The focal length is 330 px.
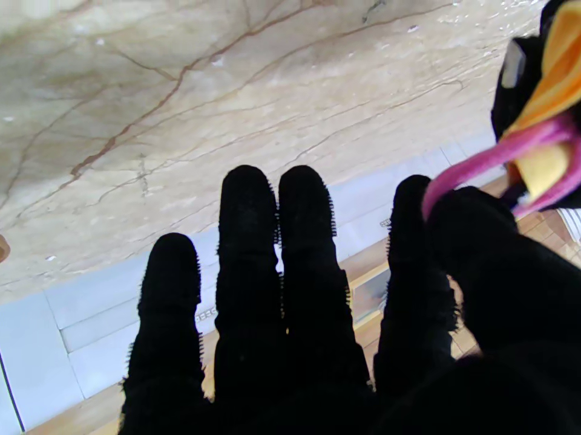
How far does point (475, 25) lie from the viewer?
9.05 inches

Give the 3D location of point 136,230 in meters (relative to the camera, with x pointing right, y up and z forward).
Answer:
(-0.142, -0.012, 0.318)

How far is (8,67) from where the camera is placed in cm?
11.9

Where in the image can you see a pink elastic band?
[499, 155]

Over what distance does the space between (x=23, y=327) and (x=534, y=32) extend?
1.897 ft

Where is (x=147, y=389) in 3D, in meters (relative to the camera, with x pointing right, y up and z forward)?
(-0.040, -0.049, 0.096)

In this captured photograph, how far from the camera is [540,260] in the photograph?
0.06 meters

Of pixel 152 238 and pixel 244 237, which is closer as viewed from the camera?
pixel 244 237

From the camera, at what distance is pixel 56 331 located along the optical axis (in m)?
0.36

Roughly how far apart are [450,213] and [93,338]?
405 mm

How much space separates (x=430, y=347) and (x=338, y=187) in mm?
436

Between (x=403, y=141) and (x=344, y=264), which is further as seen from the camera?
(x=344, y=264)

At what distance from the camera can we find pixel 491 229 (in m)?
0.07

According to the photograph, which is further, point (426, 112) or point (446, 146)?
point (446, 146)

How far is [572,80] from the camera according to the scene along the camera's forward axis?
7.5 cm

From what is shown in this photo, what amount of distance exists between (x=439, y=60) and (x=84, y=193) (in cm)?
27.7

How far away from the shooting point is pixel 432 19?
0.20 m

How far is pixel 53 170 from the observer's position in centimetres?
18.2
